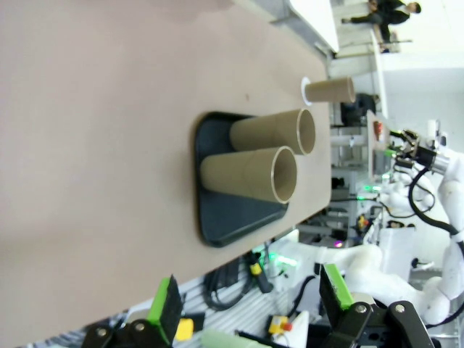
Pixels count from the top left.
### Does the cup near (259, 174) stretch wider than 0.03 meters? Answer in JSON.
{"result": true}

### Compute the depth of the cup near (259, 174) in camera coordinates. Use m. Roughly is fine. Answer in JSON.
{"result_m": 0.38}

